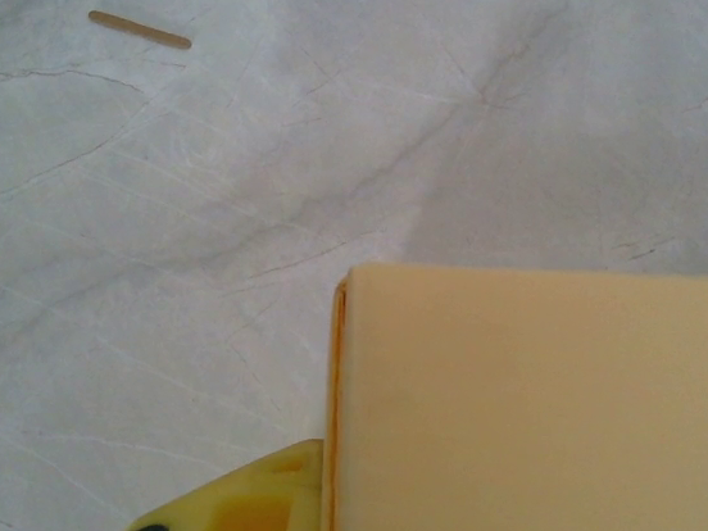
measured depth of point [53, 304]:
15.6 cm
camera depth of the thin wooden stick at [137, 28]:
18.1 cm
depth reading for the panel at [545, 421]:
6.1 cm
